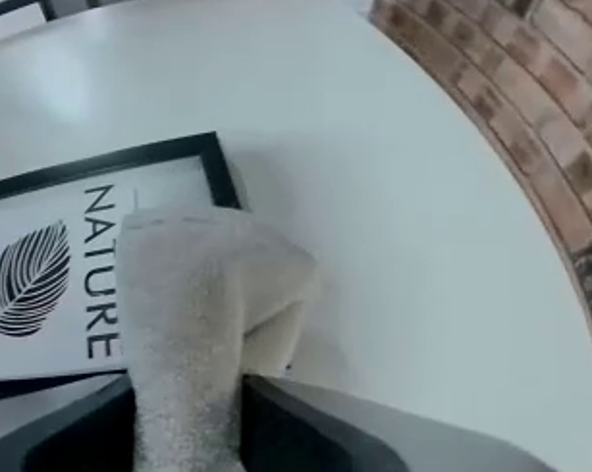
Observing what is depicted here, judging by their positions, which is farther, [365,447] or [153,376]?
[153,376]

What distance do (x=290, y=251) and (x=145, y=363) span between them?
74 mm

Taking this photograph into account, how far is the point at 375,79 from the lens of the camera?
0.859 feet

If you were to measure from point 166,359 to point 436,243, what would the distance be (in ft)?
0.556

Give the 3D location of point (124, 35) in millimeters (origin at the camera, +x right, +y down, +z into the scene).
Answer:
(-170, -223, 237)

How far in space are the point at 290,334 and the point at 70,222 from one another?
0.136 meters

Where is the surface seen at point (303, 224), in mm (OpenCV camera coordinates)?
(5, -7, 171)

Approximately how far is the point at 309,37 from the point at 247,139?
178mm

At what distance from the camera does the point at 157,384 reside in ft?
0.280

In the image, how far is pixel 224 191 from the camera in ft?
0.529

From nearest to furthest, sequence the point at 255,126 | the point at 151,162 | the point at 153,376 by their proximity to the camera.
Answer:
1. the point at 153,376
2. the point at 151,162
3. the point at 255,126

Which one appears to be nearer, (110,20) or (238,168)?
(238,168)

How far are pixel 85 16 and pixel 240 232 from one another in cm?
39.6

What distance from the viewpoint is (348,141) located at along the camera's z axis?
212mm

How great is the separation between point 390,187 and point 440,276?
6.4 centimetres

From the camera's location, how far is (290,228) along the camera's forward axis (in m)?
0.167

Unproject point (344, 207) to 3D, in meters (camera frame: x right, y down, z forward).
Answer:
(0.030, -0.017, 0.183)

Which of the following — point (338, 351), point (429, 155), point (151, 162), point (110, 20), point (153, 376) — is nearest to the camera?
point (153, 376)

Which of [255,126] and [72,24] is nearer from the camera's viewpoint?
[255,126]

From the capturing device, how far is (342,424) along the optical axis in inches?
2.84

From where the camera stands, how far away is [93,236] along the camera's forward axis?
13.3cm

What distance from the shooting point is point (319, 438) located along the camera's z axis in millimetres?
68

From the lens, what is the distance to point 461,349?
0.525ft
